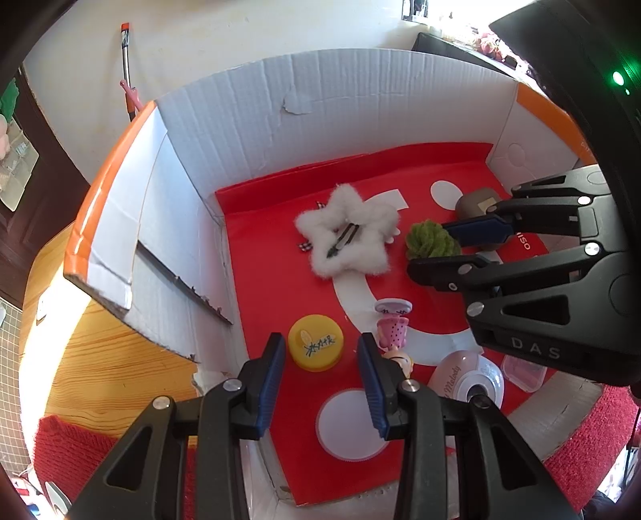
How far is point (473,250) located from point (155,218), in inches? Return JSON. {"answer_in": 7.8}
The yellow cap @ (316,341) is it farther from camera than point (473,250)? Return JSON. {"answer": false}
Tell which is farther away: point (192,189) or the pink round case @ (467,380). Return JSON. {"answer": "point (192,189)"}
